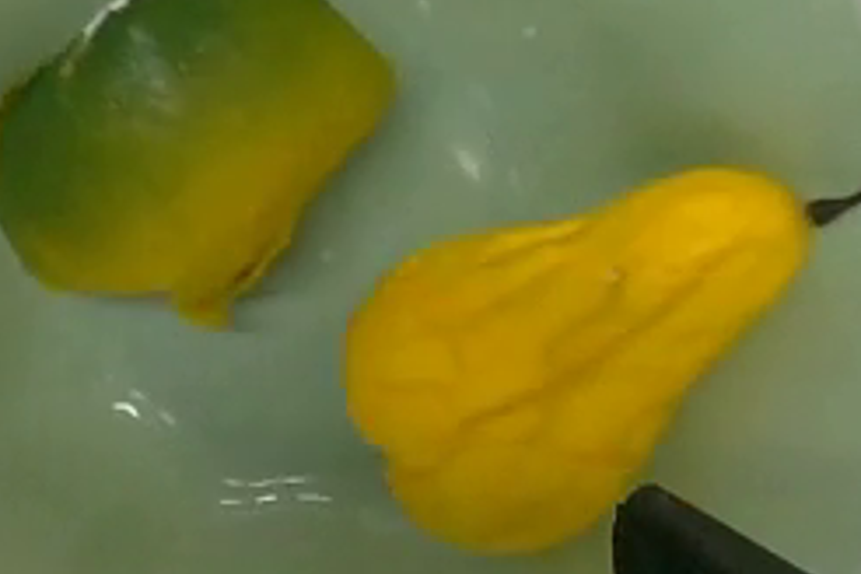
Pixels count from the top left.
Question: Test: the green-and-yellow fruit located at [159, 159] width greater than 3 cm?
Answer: yes

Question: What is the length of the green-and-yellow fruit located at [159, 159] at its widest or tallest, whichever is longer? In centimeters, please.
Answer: 7.6

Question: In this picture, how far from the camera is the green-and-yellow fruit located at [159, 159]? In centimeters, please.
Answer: 24.6

